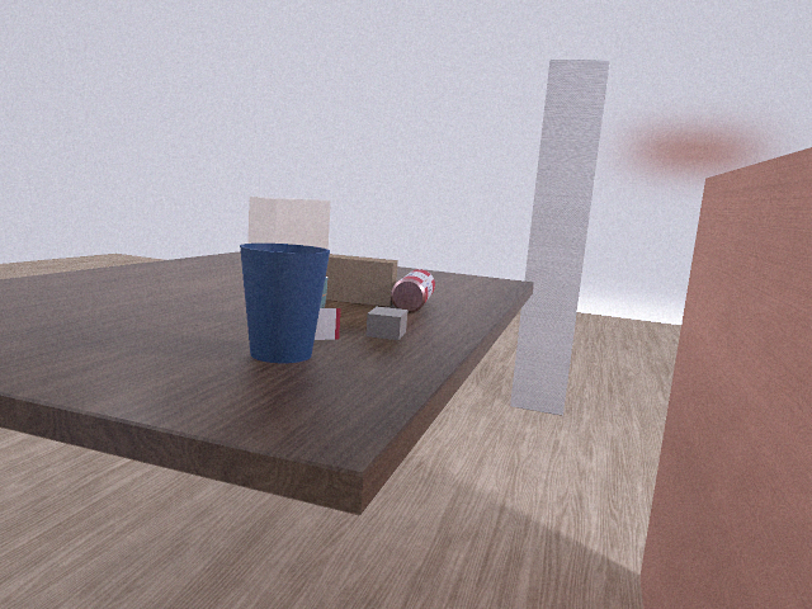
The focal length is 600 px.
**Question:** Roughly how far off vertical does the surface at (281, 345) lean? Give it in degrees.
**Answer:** 7

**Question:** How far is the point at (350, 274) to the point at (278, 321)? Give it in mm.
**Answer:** 364

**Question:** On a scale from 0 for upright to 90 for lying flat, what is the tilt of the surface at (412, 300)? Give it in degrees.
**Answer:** 1

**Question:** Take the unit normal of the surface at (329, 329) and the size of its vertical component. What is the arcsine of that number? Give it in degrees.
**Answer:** 0

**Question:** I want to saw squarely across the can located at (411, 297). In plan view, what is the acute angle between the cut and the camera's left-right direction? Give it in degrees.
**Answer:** 8

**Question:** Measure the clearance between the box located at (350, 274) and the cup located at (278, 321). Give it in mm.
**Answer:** 286

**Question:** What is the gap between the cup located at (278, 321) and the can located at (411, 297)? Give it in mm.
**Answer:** 260

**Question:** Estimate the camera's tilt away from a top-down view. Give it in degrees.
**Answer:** 80

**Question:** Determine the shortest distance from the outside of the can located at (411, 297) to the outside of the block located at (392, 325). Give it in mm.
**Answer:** 119

